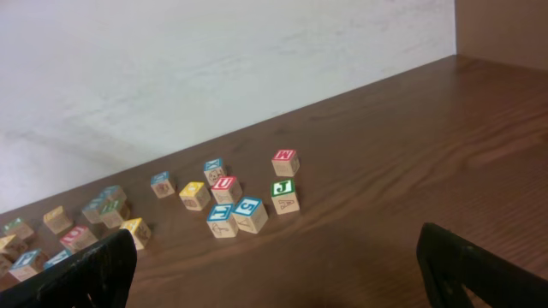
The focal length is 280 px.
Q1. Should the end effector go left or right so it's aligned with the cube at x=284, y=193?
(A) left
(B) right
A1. (B) right

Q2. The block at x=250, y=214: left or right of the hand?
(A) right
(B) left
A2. (B) left

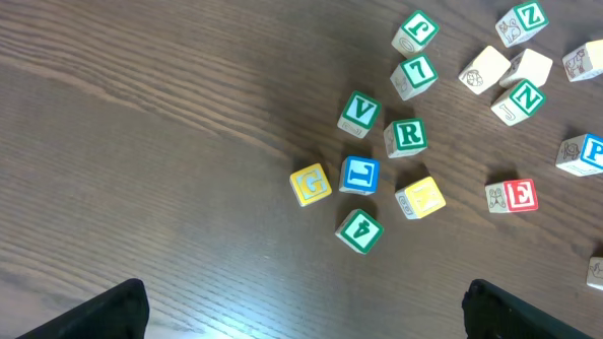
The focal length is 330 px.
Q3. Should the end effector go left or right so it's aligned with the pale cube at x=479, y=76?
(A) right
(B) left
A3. (A) right

